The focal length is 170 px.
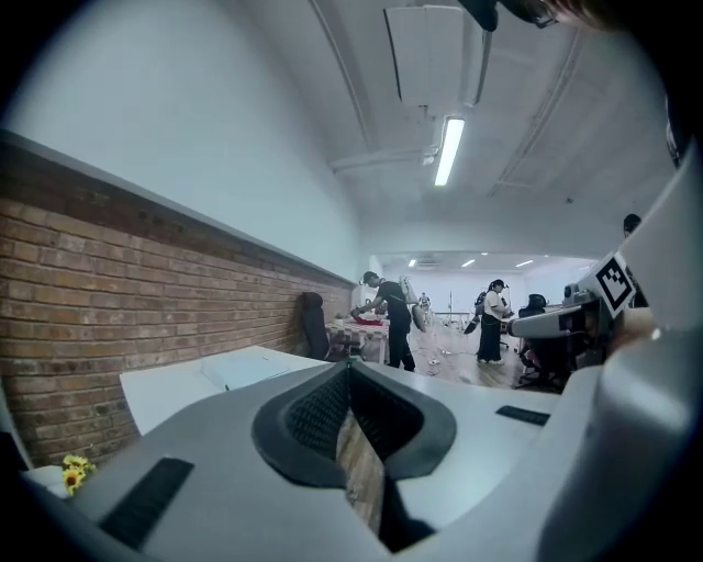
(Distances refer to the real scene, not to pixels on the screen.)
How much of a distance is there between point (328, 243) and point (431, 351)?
3.117 meters

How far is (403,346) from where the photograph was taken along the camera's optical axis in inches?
76.92

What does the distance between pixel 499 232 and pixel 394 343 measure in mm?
3104

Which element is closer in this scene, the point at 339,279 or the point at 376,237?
the point at 339,279

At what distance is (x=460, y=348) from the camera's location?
10.836 feet

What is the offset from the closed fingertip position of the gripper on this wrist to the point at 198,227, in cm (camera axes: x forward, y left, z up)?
(52.5, 74.6, 31.9)

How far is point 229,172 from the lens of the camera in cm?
63.6

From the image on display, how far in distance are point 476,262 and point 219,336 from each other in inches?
240.91

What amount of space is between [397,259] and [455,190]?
8.820ft

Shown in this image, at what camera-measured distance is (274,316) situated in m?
1.205

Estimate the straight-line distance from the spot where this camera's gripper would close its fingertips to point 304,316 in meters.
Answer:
1.333

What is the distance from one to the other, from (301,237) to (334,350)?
130.0cm

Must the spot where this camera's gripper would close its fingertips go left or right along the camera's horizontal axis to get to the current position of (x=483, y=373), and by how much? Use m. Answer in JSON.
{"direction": "right", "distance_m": 2.095}

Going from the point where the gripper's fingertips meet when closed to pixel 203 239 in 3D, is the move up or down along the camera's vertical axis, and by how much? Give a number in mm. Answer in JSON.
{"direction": "up", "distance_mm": 264}

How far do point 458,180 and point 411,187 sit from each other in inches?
35.08

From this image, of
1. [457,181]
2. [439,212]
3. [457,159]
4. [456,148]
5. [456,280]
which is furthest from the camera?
[456,280]

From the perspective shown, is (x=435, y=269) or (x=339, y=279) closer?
(x=339, y=279)

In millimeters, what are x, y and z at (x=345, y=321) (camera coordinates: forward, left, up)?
(2392, 32, -588)

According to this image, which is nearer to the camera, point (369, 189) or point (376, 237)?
point (369, 189)

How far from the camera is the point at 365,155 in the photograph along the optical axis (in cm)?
169.9

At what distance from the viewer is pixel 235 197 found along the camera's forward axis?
70.2cm

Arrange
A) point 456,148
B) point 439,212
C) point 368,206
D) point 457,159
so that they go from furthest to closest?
point 368,206 → point 439,212 → point 457,159 → point 456,148

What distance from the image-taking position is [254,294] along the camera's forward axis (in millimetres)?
1020

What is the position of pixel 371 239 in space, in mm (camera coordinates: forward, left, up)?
(3382, -505, 867)

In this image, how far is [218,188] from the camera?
0.596m

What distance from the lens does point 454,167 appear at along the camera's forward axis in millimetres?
2133

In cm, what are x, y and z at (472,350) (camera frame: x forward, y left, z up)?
(310.9, -287.2, -159.9)
